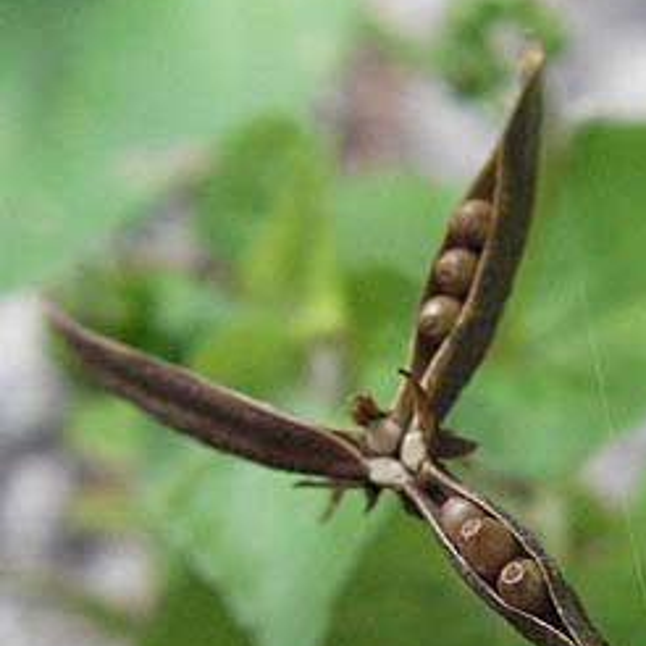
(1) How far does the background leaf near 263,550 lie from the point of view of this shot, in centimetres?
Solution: approx. 9.7 cm
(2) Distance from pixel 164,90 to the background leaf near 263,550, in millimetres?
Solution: approx. 37 mm
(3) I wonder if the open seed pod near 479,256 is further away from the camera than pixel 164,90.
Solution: no
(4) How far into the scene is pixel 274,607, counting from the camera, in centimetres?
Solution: approx. 9.5 cm
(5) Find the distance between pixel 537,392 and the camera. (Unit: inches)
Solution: approx. 4.0 in
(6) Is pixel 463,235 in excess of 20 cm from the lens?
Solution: no
